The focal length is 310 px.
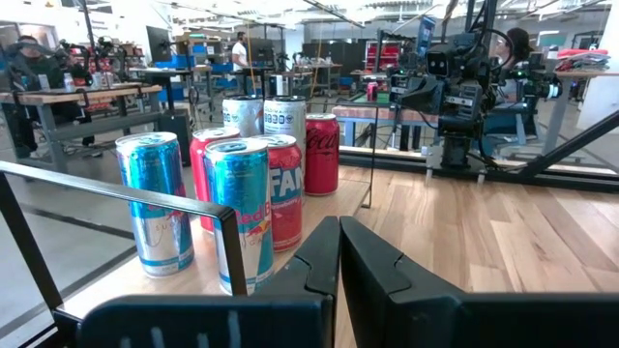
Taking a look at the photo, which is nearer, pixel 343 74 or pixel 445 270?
pixel 445 270

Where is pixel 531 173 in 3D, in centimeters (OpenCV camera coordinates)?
(46.9, -0.8, 66.3)

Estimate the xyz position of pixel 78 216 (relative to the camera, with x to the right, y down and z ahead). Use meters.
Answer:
(-1.828, 0.306, 2.436)

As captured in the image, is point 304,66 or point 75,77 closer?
point 75,77

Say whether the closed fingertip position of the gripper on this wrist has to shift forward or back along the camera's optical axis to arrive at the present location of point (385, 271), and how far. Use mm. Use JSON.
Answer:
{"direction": "back", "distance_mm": 43}

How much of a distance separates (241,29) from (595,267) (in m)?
5.06

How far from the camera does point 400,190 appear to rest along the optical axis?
636 mm

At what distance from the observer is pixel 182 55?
4.61 meters

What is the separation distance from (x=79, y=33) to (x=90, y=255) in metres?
3.60

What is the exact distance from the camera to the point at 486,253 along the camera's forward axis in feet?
1.40

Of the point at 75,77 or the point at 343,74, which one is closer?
the point at 75,77

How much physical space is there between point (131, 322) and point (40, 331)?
347 mm

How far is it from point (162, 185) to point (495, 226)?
0.48 m

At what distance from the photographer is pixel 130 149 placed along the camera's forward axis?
0.26 metres

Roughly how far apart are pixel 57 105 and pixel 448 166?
3471 mm

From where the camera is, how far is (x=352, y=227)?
94 mm

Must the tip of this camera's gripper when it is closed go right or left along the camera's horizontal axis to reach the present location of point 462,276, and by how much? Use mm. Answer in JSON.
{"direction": "right", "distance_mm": 174}

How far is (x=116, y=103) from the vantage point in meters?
3.57

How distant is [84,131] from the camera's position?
3.00 metres

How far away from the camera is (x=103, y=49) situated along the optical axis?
356.4 cm

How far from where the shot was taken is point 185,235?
319mm

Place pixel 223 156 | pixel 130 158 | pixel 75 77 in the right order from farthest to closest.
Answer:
pixel 75 77 → pixel 130 158 → pixel 223 156

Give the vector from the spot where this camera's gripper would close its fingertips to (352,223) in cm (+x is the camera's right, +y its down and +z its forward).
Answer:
(0.3, -0.5, -1.2)

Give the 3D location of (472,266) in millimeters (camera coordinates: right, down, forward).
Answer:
(207, 115, 400)

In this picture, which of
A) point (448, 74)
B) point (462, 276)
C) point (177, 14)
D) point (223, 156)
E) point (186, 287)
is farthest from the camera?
point (177, 14)

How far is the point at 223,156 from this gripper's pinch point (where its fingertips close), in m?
0.15

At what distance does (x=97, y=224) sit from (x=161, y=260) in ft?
8.12
